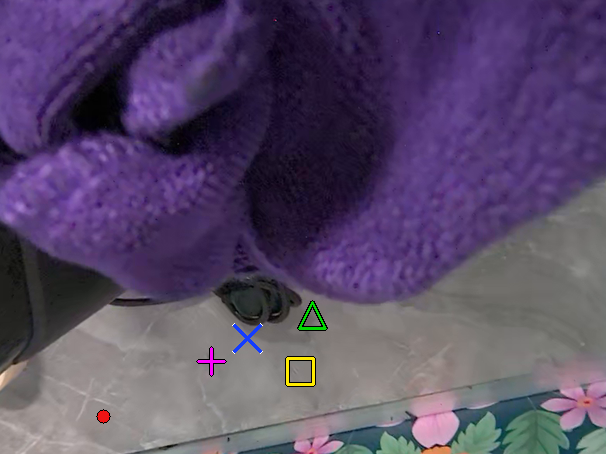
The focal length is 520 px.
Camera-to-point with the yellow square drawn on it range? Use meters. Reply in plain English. It's 0.495 m away.
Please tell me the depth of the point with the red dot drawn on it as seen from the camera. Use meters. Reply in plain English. Maybe 0.560 m.
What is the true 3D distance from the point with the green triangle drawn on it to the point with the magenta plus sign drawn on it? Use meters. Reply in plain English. Around 0.118 m.
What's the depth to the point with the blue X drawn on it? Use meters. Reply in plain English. I'd estimate 0.496 m.
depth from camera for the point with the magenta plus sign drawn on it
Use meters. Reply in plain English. Estimated at 0.511 m.
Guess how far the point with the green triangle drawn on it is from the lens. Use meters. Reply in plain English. 0.476 m.
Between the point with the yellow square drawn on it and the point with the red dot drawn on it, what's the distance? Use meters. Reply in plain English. Around 0.245 m, point to point.
